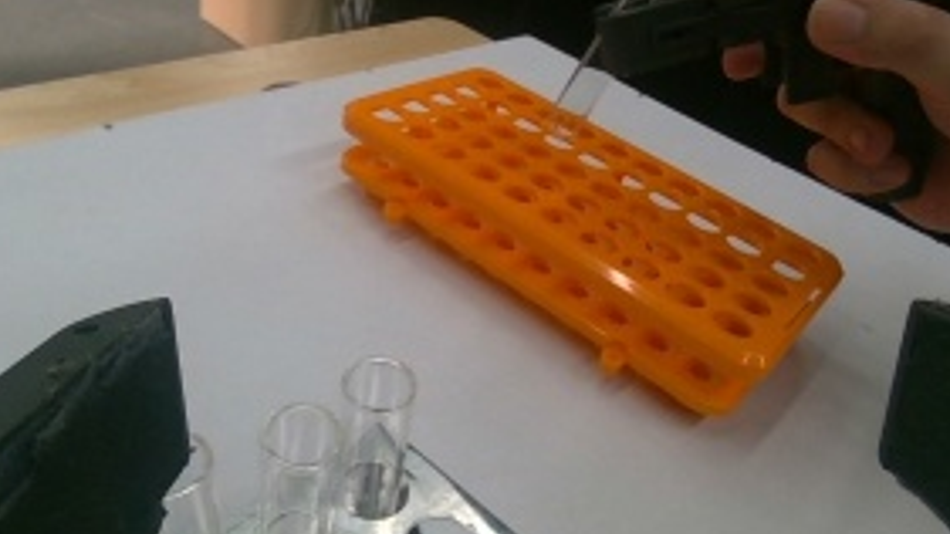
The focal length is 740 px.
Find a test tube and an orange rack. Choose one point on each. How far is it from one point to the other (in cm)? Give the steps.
Test tube: pixel (380, 380), depth: about 15.2 cm
Orange rack: pixel (667, 272), depth: about 32.2 cm
Gap across the image: about 11.3 cm
Depth gap = 32.2 - 15.2 = 17.0 cm
Straight-line distance = sqrt(gap across the image^2 + depth gap^2) = sqrt(11.3^2 + 17.0^2) = 20.4 cm
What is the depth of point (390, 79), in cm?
53.9
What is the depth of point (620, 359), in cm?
32.0
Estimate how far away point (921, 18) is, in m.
0.24
